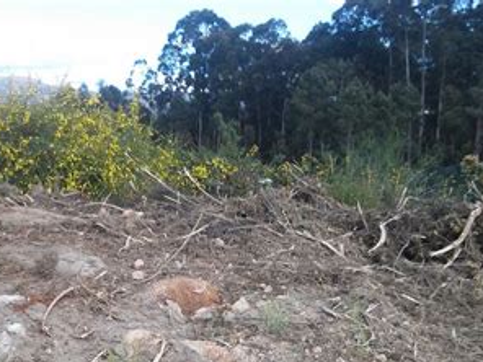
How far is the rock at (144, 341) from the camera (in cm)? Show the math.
Opposite edges: (121, 344), (163, 338)
True span: about 16.1 cm
Apparent span = sqrt((163 - 121)^2 + (344 - 338)^2) = 42 px
Focal length: about 730 px
Distance from the camera = focal length * true span / apparent span = 730 * 16.1 / 42 = 279.8 cm
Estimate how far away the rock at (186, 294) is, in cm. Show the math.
Opposite edges: (152, 293), (221, 301)
True span: about 30.4 cm
Apparent span = sqrt((221 - 152)^2 + (301 - 293)^2) = 69 px
Distance from the camera = focal length * true span / apparent span = 730 * 30.4 / 69 = 321.6 cm
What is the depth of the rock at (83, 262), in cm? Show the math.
Opposite edges: (56, 258), (105, 268)
True span: about 22.8 cm
Apparent span = sqrt((105 - 56)^2 + (268 - 258)^2) = 50 px
Distance from the camera = focal length * true span / apparent span = 730 * 22.8 / 50 = 332.9 cm
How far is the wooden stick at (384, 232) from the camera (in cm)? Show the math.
Opposite edges: (393, 215), (371, 253)
True span: about 23.8 cm
Apparent span = sqrt((393 - 371)^2 + (253 - 215)^2) = 44 px
Distance from the camera = focal length * true span / apparent span = 730 * 23.8 / 44 = 394.9 cm
